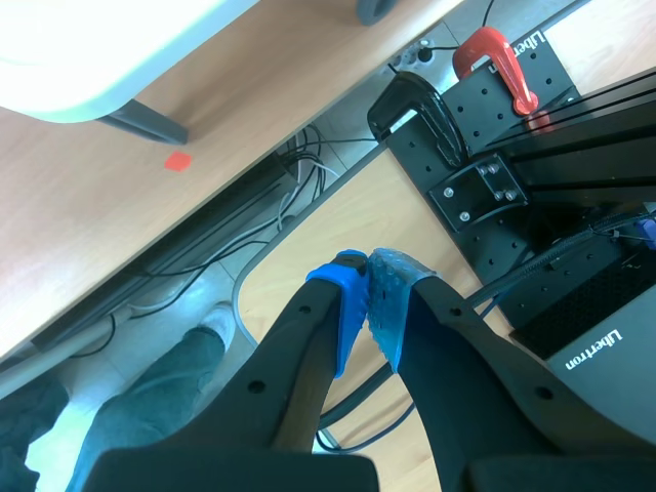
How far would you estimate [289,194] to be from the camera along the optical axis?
44.86 inches

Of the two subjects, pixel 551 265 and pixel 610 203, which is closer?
pixel 610 203

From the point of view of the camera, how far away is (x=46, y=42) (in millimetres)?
196

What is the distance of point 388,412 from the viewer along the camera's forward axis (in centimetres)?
46.1

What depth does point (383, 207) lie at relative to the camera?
42.5 cm

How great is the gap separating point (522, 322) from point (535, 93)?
0.787ft

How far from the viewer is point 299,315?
0.302 feet

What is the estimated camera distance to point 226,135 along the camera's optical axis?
426 mm

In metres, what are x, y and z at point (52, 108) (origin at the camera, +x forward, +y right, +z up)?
(0.202, -0.141, 0.074)

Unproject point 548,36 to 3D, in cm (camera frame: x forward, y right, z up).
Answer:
(40.8, 22.3, 22.3)

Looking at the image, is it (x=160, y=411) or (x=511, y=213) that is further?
(x=160, y=411)

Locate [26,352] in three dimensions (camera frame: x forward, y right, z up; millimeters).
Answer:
(698, -534, -172)

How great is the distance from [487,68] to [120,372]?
4.085ft

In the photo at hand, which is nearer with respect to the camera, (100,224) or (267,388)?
(267,388)

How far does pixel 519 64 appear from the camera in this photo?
40.2cm

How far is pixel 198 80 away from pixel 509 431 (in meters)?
0.442

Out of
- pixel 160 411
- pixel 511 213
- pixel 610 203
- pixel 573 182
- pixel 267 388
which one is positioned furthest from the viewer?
pixel 160 411

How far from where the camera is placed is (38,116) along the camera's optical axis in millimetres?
208

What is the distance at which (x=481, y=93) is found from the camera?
0.406 metres

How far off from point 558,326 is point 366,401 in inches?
8.54

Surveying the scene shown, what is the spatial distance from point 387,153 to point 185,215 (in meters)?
0.228

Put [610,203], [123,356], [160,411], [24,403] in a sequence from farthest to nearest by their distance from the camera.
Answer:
1. [123,356]
2. [24,403]
3. [160,411]
4. [610,203]

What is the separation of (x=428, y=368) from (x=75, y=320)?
653 mm
